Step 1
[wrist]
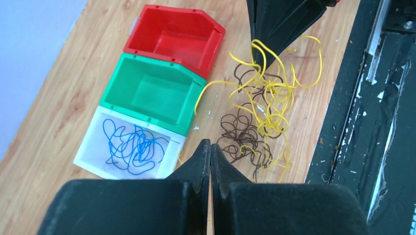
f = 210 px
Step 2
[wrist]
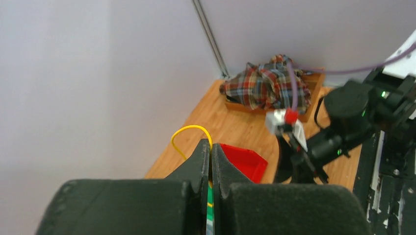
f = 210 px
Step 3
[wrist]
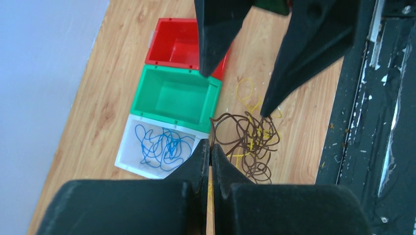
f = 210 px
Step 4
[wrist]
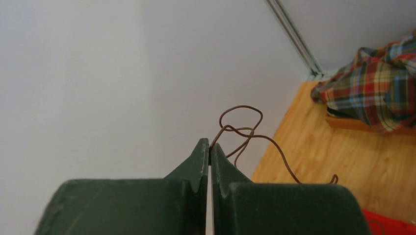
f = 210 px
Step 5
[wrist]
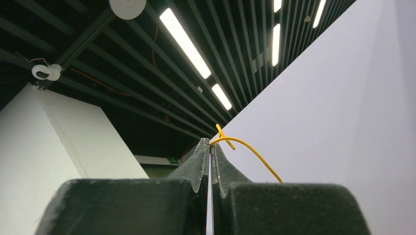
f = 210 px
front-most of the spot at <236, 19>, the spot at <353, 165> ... the spot at <353, 165>
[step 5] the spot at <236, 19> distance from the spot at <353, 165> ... 2.037 m
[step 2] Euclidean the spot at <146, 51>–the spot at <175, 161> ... 0.447 m
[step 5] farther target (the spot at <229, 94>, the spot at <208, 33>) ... the spot at <229, 94>
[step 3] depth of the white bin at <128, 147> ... 0.482 m
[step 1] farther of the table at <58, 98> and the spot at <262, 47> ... the table at <58, 98>
